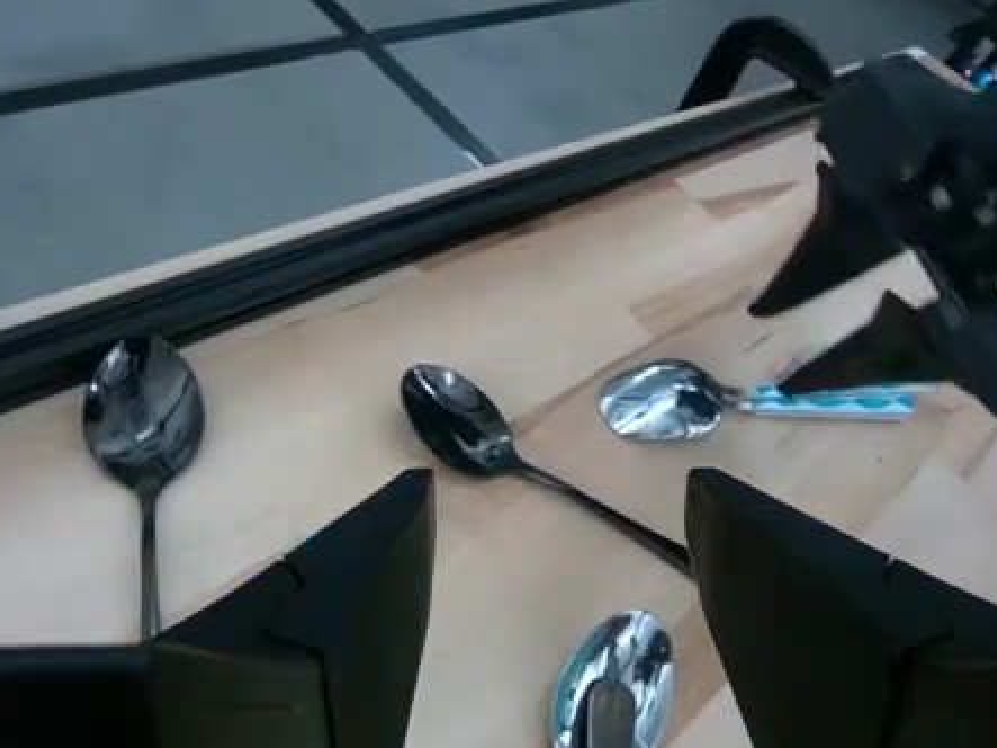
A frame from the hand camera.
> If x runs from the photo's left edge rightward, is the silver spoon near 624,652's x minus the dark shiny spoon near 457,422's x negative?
No
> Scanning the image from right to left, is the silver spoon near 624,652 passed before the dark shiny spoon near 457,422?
Yes
